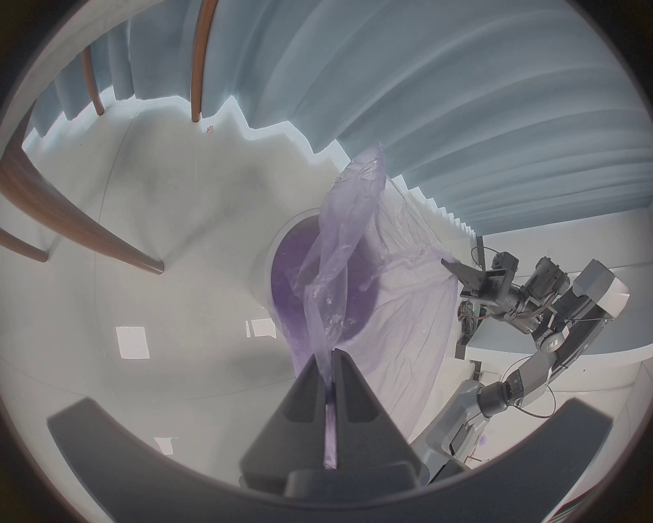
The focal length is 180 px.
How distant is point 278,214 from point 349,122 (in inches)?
13.03

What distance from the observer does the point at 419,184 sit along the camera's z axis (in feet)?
2.635

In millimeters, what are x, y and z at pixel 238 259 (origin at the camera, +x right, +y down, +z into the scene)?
(-219, -5, 415)

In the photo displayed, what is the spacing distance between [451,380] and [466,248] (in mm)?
1312

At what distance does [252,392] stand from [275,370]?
89mm

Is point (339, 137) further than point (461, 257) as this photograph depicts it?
No

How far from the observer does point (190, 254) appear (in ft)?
1.147

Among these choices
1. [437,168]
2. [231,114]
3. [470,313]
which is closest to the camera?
[231,114]

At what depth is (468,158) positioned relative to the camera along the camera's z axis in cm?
55.4

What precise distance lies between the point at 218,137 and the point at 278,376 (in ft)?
2.267

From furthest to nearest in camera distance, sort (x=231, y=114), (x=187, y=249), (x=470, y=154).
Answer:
1. (x=470, y=154)
2. (x=231, y=114)
3. (x=187, y=249)

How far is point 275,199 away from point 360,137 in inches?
14.57

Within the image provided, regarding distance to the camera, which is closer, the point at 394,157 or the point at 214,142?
the point at 214,142

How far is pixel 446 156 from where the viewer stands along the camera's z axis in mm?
609

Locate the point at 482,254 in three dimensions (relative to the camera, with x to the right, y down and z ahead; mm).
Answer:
(1981, -94, 1793)

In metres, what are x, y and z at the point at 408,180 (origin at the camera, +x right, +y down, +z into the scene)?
(0.424, -0.419, 0.816)

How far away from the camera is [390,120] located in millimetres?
432

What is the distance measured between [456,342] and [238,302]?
1689 millimetres

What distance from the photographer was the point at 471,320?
1277mm

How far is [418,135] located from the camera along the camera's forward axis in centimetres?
52.5

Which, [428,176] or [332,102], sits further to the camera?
[428,176]

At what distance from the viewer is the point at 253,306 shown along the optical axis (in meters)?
0.424

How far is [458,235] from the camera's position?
1365mm
